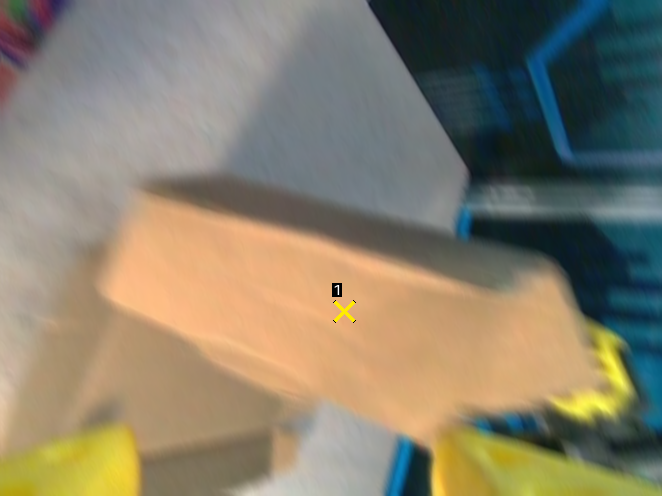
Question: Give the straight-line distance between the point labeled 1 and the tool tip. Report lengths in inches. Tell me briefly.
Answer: roughly 3.7 inches

